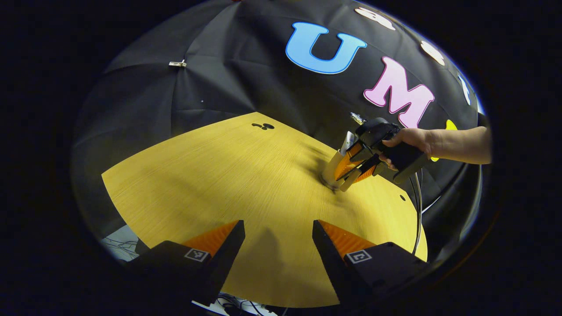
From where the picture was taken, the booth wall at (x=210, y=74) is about 44.2 centimetres away.
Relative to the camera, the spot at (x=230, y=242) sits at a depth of 9.4 centimetres.
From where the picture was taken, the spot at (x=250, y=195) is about 23.5 centimetres away.
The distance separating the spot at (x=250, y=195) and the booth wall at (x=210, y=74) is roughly 59.4 centimetres.
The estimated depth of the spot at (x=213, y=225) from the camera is 16.0 centimetres.
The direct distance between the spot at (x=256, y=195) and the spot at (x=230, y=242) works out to 14.7 centimetres.
